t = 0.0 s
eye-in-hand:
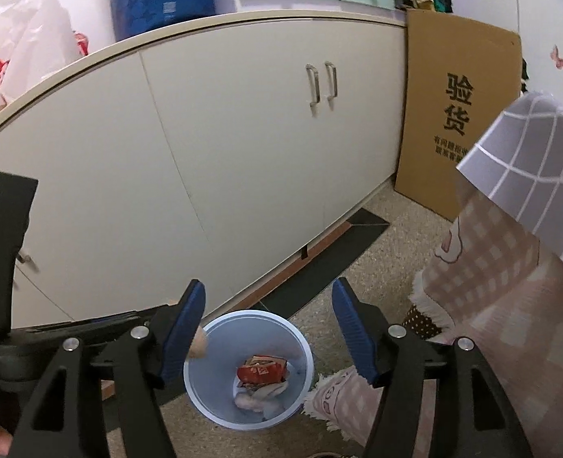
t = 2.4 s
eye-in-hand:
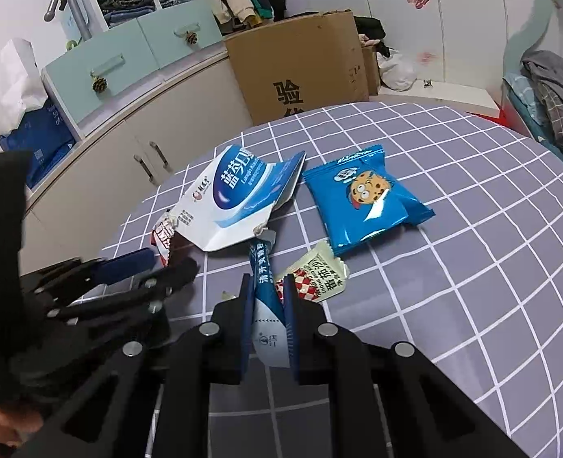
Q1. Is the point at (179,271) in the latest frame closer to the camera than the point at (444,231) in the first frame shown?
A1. Yep.

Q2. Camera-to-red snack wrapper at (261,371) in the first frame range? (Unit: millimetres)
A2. 557 mm.

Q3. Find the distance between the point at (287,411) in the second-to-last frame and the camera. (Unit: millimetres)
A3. 338 mm.

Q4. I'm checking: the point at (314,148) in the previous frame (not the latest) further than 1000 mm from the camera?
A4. Nope.

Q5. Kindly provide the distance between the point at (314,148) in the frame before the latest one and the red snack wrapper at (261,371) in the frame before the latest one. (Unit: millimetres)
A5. 586 mm.

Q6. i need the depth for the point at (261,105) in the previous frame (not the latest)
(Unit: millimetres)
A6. 460 mm.

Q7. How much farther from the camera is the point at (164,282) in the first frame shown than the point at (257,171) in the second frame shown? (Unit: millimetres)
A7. 314 mm.

